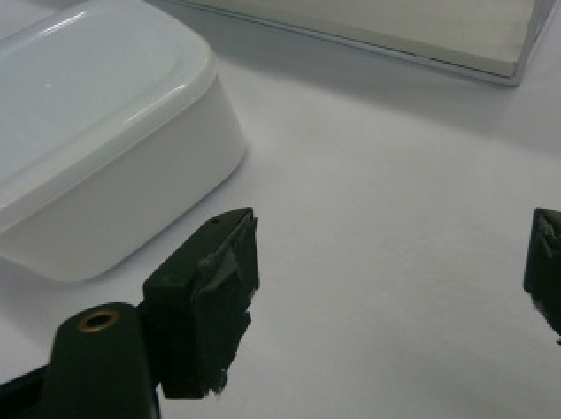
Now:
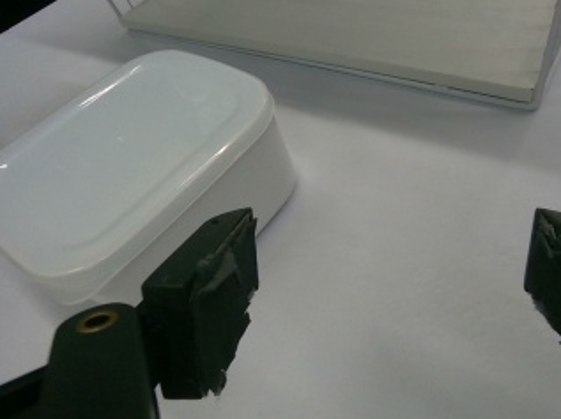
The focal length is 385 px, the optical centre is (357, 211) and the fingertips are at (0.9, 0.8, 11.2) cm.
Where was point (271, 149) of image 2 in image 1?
[216, 111]
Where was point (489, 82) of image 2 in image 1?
[470, 54]
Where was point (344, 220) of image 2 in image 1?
[298, 192]
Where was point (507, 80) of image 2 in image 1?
[489, 53]
